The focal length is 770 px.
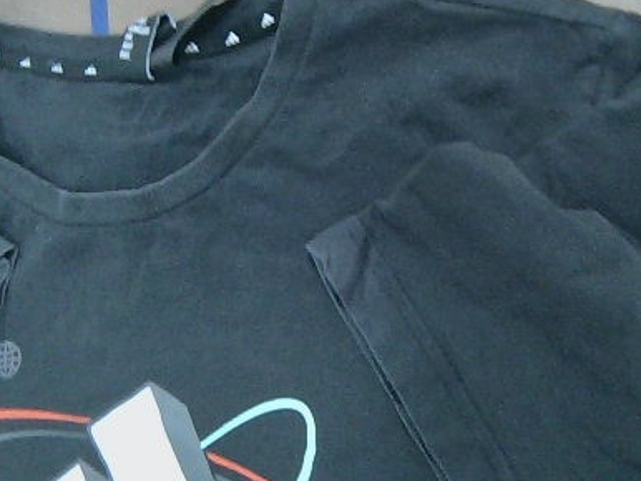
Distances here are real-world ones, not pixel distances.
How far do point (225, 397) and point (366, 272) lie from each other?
3.30 inches

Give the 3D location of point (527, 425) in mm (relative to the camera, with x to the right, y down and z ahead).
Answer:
(77, 69, 285)

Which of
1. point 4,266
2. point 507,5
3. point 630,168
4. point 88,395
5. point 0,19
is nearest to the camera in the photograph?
point 630,168

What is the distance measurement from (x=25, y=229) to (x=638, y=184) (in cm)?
28.3

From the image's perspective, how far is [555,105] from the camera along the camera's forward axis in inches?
12.19

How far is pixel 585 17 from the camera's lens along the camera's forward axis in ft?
1.011

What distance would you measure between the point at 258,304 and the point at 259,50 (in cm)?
11.9

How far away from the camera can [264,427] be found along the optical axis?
0.328 meters

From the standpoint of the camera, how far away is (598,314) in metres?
0.260

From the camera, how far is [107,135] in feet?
1.241

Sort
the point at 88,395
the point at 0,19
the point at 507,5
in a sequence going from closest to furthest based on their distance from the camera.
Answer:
the point at 507,5 < the point at 88,395 < the point at 0,19

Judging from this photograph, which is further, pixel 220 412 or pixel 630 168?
pixel 220 412

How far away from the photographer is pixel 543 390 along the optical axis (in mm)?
281

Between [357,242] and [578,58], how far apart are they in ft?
0.380

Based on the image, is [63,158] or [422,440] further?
[63,158]

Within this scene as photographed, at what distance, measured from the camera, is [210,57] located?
1.201 ft

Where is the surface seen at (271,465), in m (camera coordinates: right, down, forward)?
(-0.021, 0.096, 0.325)

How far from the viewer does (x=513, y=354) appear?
11.32 inches

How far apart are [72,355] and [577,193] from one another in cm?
24.0

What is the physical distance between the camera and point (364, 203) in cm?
33.0

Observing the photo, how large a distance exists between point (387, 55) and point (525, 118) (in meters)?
0.066

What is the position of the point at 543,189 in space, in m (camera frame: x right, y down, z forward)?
(0.089, -0.020, 0.305)

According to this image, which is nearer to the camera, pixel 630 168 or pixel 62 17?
pixel 630 168
